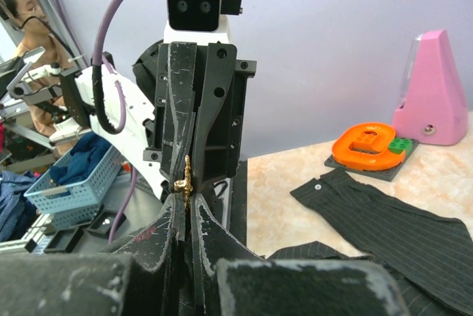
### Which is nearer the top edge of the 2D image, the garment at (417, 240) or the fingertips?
The fingertips.

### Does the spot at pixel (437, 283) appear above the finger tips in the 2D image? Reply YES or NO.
NO.

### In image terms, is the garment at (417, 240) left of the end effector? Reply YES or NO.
NO.

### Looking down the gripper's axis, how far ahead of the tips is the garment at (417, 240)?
About 9.1 centimeters.

